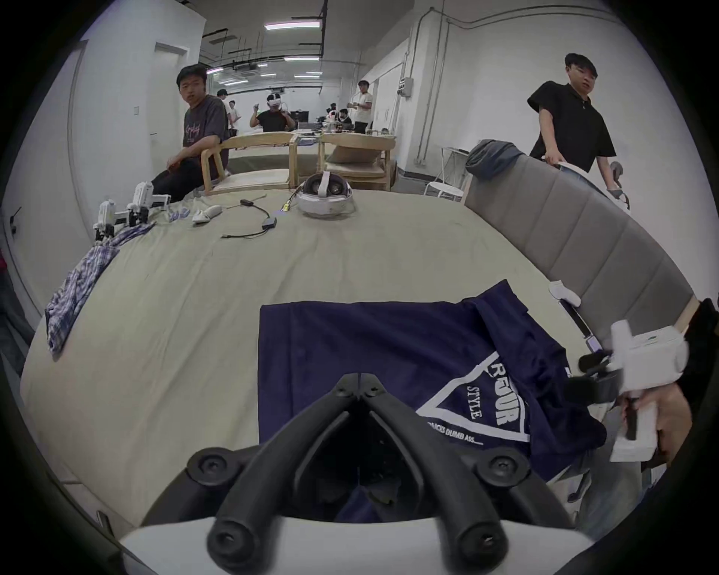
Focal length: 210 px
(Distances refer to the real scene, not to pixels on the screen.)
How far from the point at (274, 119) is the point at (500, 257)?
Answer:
131.0 inches
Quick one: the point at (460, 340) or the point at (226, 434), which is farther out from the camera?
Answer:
The point at (460, 340)
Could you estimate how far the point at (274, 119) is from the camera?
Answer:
89.7 inches
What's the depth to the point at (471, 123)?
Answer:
88.7 inches
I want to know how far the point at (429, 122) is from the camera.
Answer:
106.5 inches
